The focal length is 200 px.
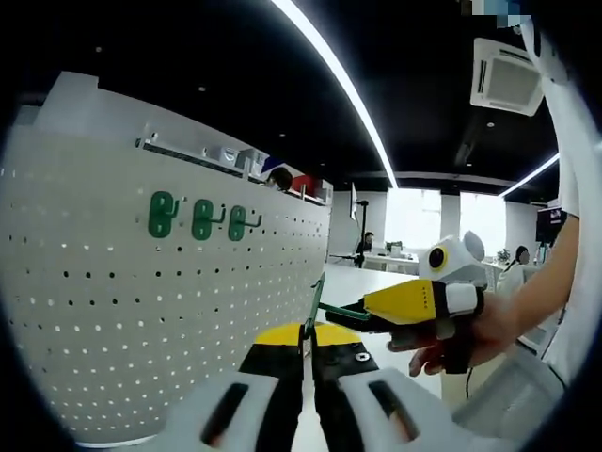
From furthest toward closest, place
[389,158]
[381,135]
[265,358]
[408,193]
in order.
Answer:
1. [408,193]
2. [389,158]
3. [381,135]
4. [265,358]

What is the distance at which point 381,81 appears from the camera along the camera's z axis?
178.9 cm

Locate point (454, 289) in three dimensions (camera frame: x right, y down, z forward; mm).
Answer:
(109, 43, 108)

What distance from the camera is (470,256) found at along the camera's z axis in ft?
0.48

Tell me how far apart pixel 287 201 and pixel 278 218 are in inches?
1.39

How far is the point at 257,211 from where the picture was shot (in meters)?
0.27

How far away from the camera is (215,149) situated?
248.1 centimetres

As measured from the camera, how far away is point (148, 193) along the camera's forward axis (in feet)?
0.47

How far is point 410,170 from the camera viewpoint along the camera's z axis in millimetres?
4198

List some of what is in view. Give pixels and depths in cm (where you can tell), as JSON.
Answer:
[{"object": "loose green hook assembly", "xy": [318, 306]}, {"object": "white perforated mounting plate", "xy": [141, 311], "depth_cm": 13.6}]

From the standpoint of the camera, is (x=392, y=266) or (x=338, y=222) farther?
(x=338, y=222)

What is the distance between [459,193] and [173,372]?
6.16m

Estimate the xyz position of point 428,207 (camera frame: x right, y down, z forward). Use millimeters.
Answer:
(3419, -608, 4658)

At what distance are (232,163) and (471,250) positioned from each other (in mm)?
2824

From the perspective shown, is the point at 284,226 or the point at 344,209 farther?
the point at 344,209

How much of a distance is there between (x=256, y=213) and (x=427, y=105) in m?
2.99

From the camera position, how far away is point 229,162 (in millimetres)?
2494

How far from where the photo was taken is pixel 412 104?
80.14 inches
